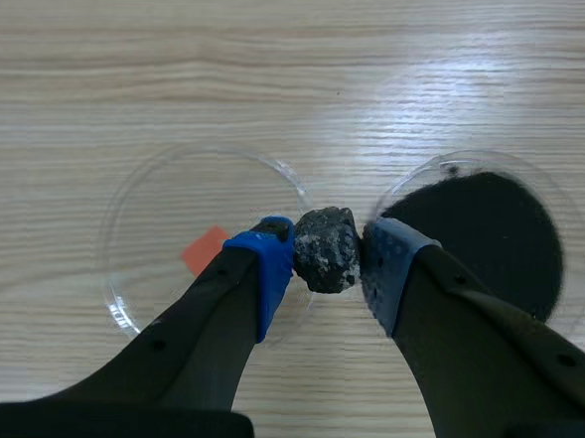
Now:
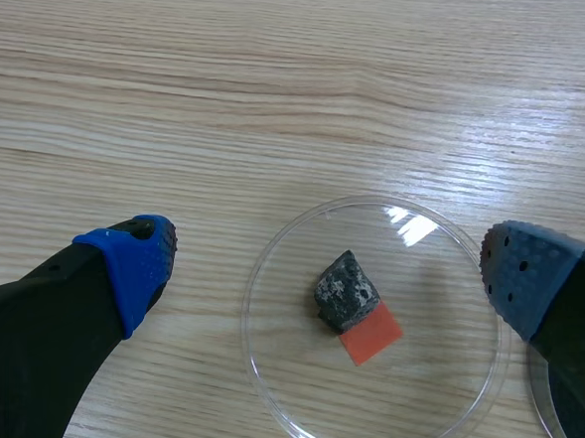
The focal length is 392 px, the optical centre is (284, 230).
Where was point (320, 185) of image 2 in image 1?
[176, 144]
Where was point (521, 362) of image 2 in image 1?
hidden
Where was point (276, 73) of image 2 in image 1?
[124, 46]
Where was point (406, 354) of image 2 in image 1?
hidden
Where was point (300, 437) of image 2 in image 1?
hidden
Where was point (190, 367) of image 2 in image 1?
[80, 321]
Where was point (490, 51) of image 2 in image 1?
[312, 6]
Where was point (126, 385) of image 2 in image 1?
[24, 346]
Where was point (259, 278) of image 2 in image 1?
[132, 233]
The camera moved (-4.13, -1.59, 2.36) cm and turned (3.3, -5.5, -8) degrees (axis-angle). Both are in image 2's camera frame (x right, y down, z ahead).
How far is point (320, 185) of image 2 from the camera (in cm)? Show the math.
Match in image 1: (176, 144)
Lens distortion: small
Corrected for the turn = (176, 144) rotated by (-3.3, 5.5, 8) degrees = (227, 158)
Shift in x = 227 - 320 = -93 px
Pixels from centre = 227 - 284 = -57 px
Depth = (focal length · move right - pixels from centre · move ahead) / shift = (392 · (-4.13) - (-57) · 2.36) / (-93) = (-1618.96 - (-134.52)) / (-93) = -1484.44 / (-93) = 16.0 cm
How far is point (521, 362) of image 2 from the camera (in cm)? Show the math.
Match in image 1: hidden, so can't triangulate
Depth ≈ 14.3 cm
